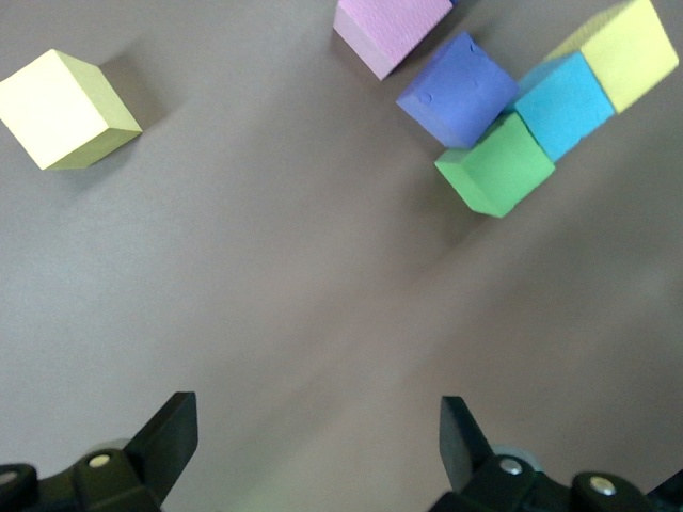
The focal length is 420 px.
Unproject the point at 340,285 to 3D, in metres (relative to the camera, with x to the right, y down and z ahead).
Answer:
(-0.004, 0.024, 0.407)

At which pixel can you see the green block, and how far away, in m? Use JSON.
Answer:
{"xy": [496, 166], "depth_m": 0.329}

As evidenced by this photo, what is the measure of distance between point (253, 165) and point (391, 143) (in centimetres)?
12.6

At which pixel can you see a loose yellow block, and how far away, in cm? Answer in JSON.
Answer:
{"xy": [64, 107], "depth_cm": 28.8}

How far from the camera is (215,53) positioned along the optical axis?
13.57 inches

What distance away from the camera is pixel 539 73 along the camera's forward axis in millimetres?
340

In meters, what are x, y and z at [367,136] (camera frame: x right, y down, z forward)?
(0.021, -0.113, 0.373)

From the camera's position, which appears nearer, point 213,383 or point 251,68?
point 251,68

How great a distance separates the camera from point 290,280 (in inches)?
15.82

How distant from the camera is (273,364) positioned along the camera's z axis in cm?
42.4

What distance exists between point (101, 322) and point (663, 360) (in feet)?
1.967

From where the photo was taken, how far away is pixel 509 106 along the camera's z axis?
326 mm

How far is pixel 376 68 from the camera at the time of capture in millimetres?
341

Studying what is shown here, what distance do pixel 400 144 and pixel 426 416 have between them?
29.2cm

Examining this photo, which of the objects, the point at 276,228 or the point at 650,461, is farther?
the point at 650,461

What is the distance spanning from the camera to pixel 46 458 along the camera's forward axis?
43.2 cm

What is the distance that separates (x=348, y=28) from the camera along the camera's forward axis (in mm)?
312

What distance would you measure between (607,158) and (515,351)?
0.214 m

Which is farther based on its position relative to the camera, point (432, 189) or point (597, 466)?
point (597, 466)
